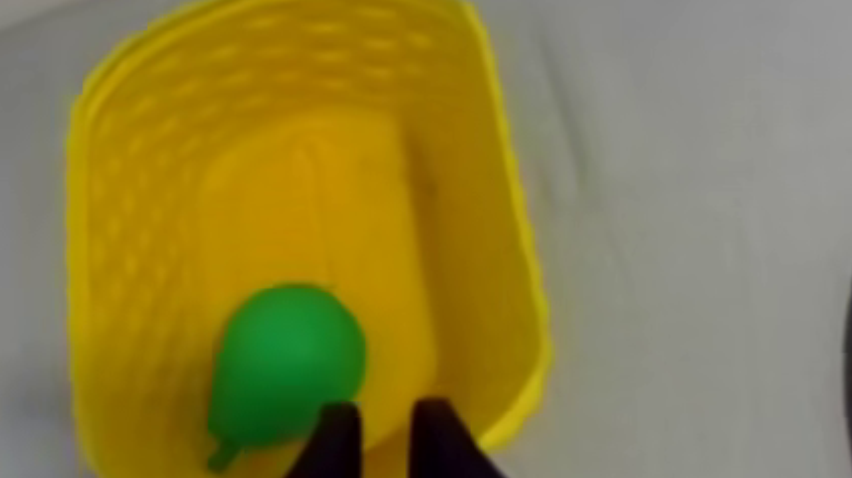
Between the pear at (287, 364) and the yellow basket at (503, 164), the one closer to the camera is the yellow basket.
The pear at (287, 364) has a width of 7 centimetres.
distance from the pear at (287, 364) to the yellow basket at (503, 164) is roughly 14 centimetres
